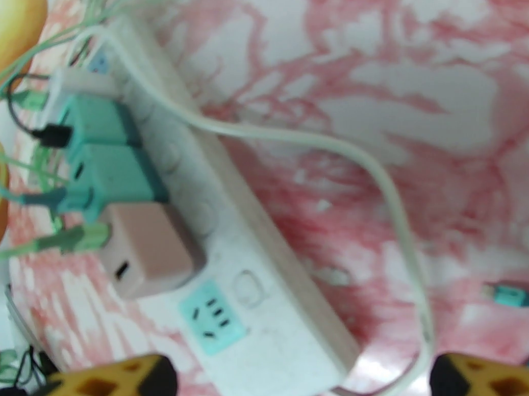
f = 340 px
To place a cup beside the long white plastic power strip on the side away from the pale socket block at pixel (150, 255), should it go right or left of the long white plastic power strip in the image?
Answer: right
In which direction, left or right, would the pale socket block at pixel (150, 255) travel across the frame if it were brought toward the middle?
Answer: right
